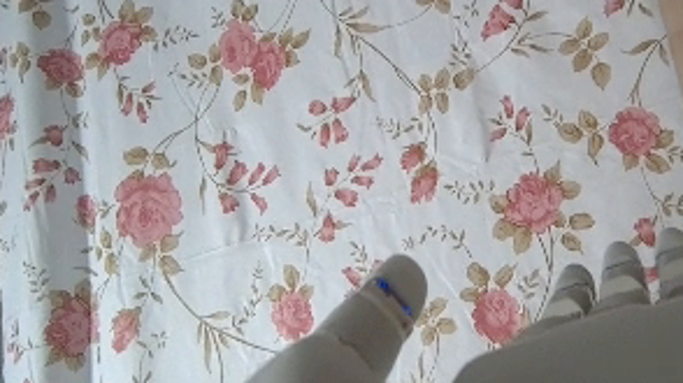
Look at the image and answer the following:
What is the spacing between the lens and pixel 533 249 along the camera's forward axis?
18.46 inches

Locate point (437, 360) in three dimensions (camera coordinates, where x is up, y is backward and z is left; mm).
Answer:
(-152, -499, -95)

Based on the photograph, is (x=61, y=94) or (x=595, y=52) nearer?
(x=595, y=52)

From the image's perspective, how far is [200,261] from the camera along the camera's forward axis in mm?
631

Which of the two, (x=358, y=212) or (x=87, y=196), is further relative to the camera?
(x=87, y=196)

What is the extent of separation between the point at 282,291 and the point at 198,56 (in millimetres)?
277

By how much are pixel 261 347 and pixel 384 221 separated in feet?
0.574

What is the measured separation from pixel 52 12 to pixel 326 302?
1.714ft

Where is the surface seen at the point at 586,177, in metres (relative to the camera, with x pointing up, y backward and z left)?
(0.012, -0.452, -0.233)

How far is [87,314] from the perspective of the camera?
0.718 meters

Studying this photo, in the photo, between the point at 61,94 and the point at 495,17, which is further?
the point at 61,94

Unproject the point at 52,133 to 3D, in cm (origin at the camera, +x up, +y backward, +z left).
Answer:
(6.6, -76.5, 33.0)

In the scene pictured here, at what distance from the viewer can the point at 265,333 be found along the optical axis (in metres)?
0.585

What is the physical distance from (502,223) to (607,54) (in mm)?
187

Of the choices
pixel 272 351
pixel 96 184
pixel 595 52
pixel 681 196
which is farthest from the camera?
pixel 96 184

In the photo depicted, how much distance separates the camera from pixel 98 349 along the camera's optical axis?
2.271ft

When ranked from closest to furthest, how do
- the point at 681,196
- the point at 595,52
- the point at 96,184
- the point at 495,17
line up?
the point at 681,196 < the point at 595,52 < the point at 495,17 < the point at 96,184

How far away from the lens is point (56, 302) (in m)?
0.716

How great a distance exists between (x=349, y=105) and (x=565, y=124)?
0.768ft

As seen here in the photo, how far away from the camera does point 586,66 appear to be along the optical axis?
0.464 m

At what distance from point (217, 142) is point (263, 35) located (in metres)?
0.123

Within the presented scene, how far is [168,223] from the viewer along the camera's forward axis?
65.5cm

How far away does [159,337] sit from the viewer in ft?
2.085
